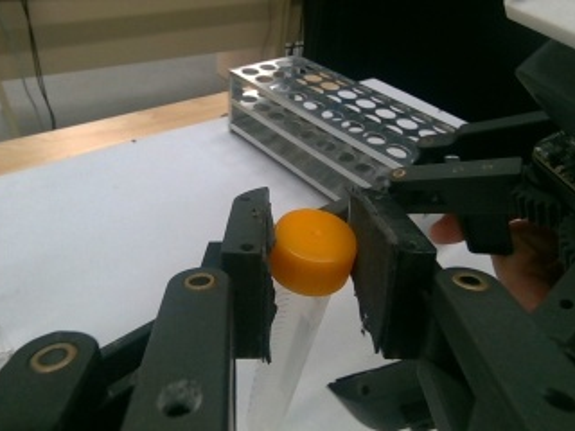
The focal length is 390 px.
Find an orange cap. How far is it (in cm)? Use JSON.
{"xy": [313, 254], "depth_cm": 9.1}
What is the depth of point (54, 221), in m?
0.317
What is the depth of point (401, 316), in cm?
8.0
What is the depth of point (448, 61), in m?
1.076
